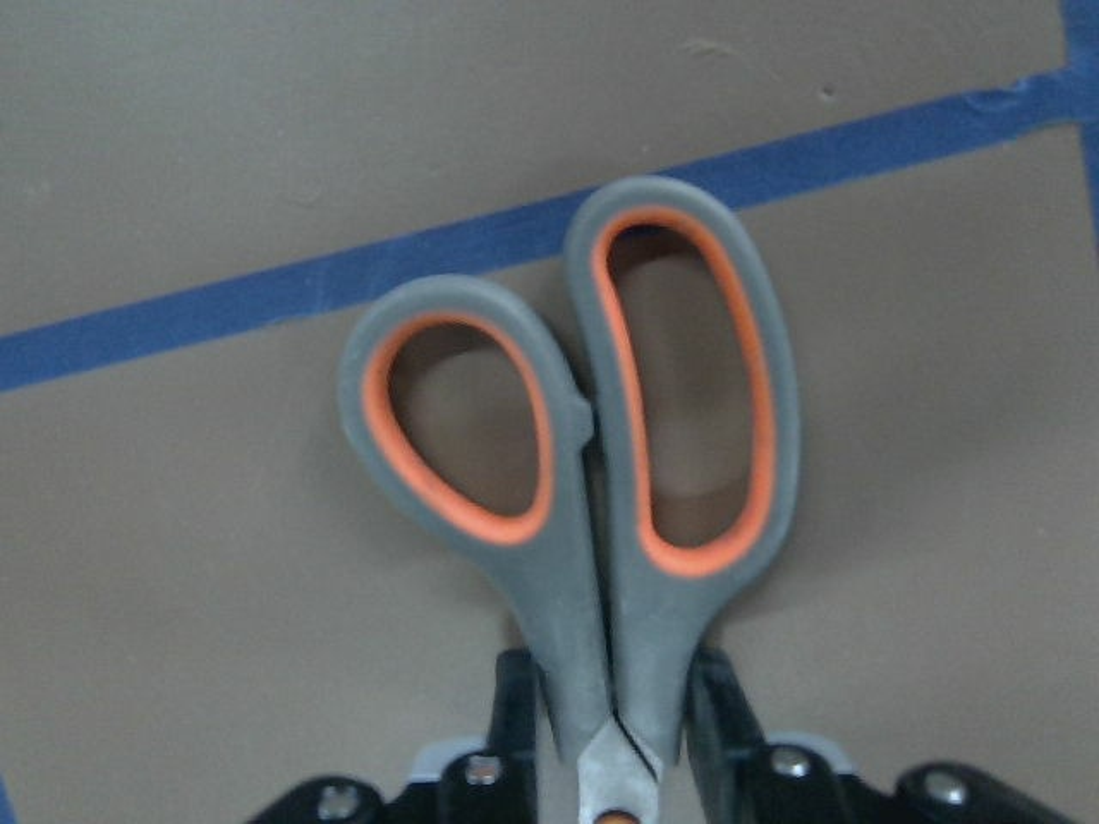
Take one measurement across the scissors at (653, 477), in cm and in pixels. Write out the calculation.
Physical size ≈ 6.5 cm
Edges: (489, 577), (796, 392)
Size in pixels = √((796 − 489)² + (577 − 392)²) = 358 px
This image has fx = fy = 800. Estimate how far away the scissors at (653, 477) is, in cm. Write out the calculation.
Depth = focal length × physical size ÷ size in pixels = 800 × 6.5 ÷ 358 = 14.5 cm
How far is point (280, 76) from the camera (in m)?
0.142
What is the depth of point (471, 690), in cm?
15.8
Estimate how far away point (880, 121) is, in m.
0.140
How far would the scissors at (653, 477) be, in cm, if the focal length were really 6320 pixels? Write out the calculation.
Depth = focal length × physical size ÷ size in pixels = 6320 × 6.5 ÷ 358 = 114.7 cm
